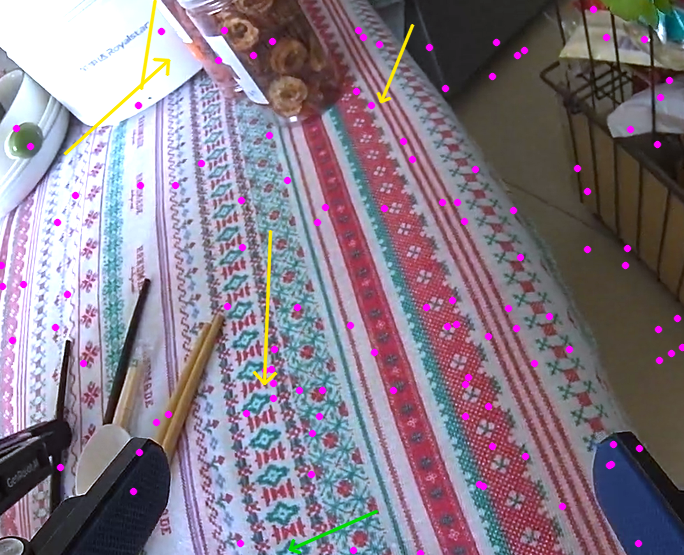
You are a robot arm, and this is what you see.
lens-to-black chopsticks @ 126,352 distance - 28.7 cm
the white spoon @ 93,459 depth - 23.7 cm
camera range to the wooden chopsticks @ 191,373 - 25.7 cm
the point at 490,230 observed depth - 23.1 cm
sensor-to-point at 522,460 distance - 17.2 cm
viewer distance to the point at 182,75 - 37.5 cm
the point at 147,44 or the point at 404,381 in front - The point at 404,381
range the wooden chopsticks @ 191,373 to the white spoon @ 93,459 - 7.3 cm
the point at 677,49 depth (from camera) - 22.8 cm
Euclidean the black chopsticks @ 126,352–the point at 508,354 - 21.5 cm
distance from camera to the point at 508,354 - 19.5 cm
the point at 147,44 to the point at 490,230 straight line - 28.5 cm
